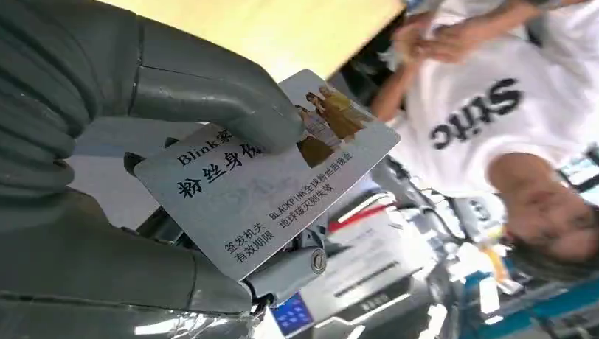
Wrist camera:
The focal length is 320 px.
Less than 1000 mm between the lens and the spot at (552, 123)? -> Yes
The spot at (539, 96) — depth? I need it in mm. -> I'd say 632 mm.
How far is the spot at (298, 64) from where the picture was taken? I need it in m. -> Somewhere near 0.507 m.
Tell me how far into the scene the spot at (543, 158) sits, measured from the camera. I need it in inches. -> Approximately 25.3 in.
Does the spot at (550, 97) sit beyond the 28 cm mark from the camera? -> Yes
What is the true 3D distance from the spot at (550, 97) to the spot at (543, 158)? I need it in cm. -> Roughly 12.1 cm in a straight line.
